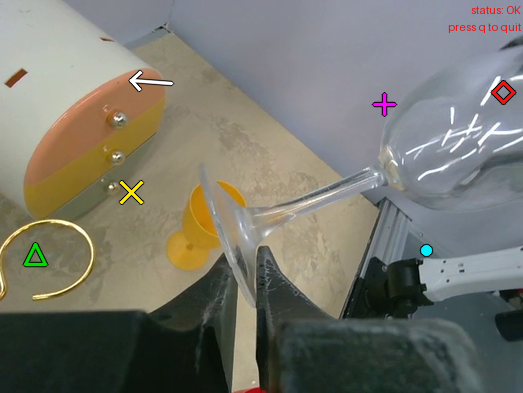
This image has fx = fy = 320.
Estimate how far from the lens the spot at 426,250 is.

About 0.837m.

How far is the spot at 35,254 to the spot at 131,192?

About 0.168m.

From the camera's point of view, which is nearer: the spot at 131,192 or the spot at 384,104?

The spot at 131,192.

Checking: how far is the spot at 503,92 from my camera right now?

About 0.150m.

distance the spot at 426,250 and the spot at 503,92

About 0.778m.

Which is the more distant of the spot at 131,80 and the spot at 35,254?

The spot at 35,254.

